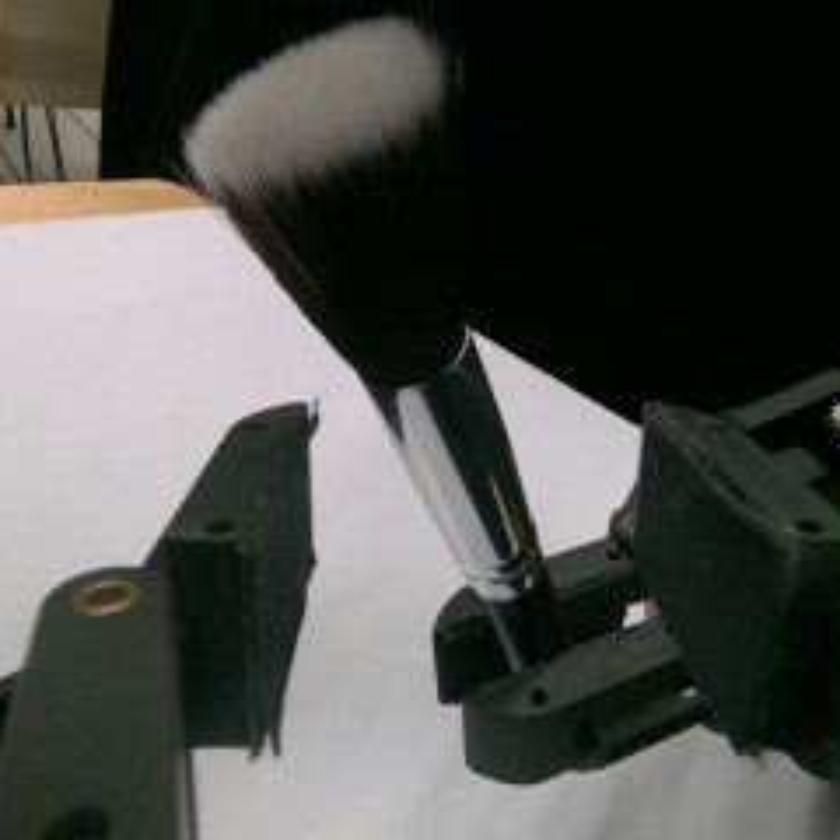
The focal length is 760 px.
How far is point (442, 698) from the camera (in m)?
0.14
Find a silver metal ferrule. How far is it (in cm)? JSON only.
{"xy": [442, 421], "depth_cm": 8.7}
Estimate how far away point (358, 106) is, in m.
0.06
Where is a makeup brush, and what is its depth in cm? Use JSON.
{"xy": [320, 145], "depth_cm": 6.4}
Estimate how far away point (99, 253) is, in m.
0.45
